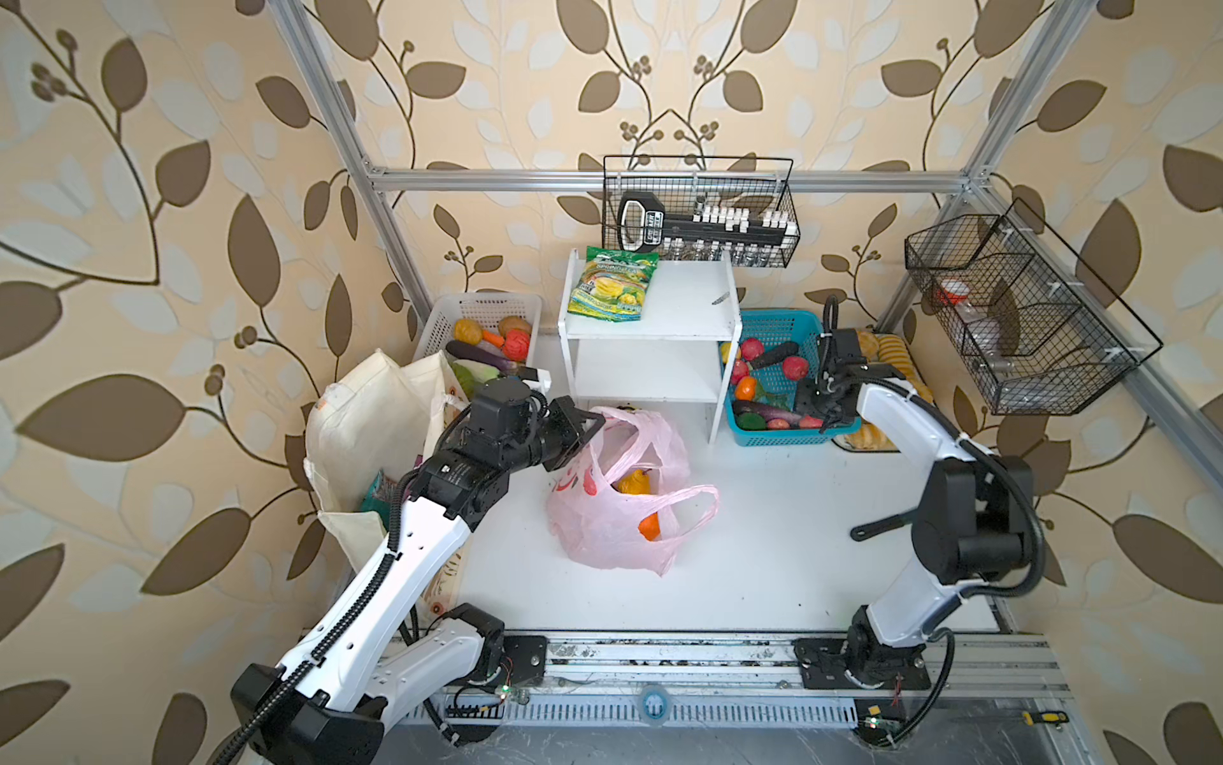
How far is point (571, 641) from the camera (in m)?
0.783
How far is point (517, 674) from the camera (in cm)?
74.3
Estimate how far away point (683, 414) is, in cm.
105.4
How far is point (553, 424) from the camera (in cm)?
62.7
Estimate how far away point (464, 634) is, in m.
0.625
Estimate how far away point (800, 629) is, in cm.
78.4
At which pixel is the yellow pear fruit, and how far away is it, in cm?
(638, 482), 88.0 cm
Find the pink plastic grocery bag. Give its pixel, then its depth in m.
(626, 500), 0.657 m
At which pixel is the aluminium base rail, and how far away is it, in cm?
(587, 680), 73.9 cm
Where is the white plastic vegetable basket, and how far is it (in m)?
(436, 334), 1.115 m
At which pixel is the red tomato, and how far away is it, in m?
(516, 343), 1.091 m
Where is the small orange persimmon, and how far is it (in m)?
(745, 388), 1.045 m
